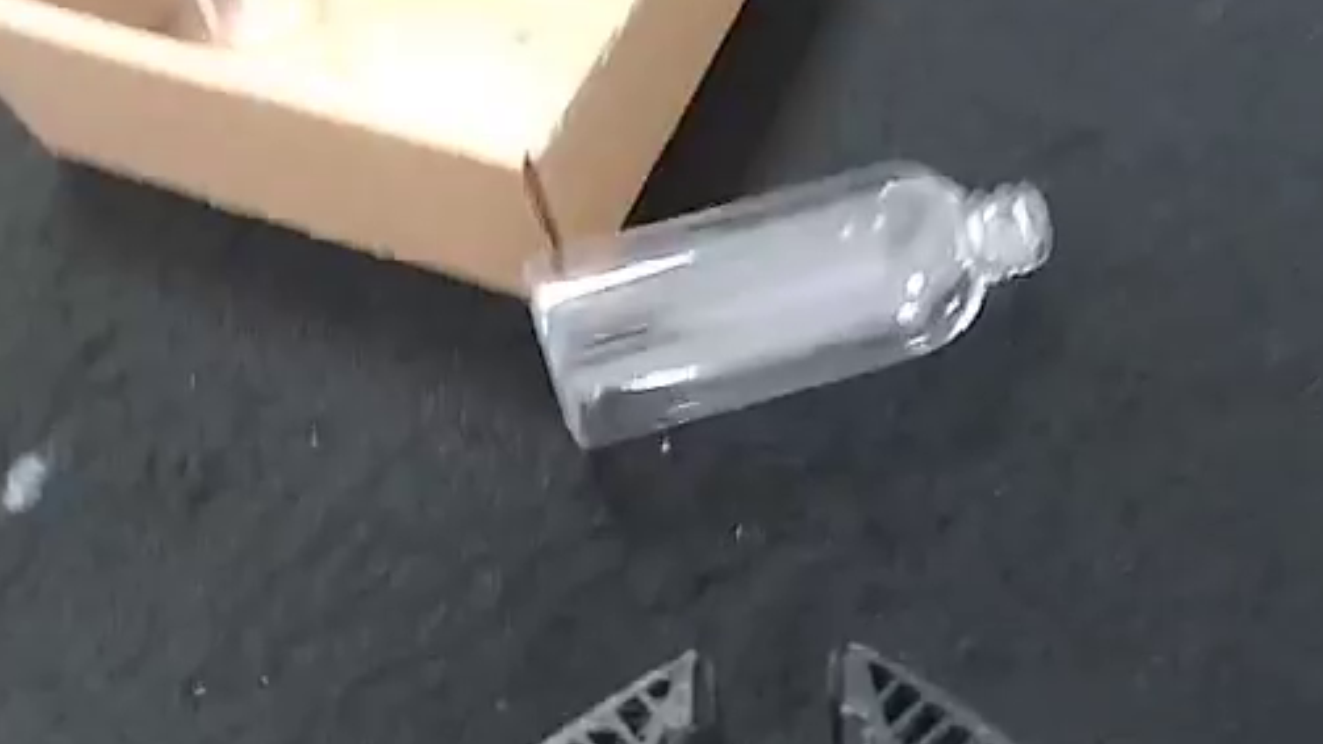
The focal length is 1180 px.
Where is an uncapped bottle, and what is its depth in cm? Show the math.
Position in the image: (764, 298)
Endpoints: (544, 357), (1050, 221)
Span in pixels = √((1050 - 544)² + (357 - 221)²) = 524 px
Physical span ≈ 11.6 cm
Distance from the camera = focal length × physical span / span in pixels = 1180 × 11.6 / 524 = 26.1 cm
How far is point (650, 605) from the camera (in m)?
0.24
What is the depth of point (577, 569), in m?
0.25
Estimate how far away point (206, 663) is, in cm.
24.0
